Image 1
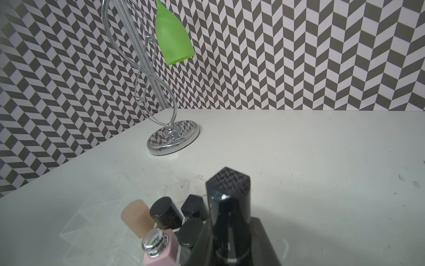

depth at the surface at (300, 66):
14.7 inches.
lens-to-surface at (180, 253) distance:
3.9 inches.
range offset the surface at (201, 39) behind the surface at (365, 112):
5.5 inches.
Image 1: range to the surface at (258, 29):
15.1 inches.
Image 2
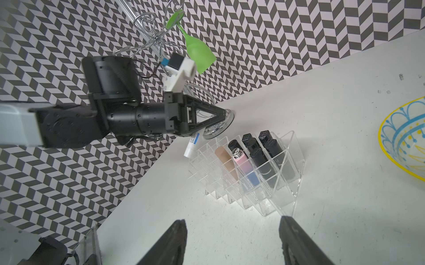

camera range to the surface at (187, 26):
24.4 inches.
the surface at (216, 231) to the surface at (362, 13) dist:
22.3 inches.
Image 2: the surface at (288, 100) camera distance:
16.6 inches.
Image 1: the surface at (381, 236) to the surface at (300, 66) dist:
13.7 inches.
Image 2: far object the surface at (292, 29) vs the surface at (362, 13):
The surface at (292, 29).
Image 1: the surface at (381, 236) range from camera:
5.9 inches.
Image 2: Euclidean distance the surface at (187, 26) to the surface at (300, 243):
29.8 inches.
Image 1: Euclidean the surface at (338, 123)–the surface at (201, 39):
17.6 inches.
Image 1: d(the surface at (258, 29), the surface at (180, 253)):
17.9 inches.
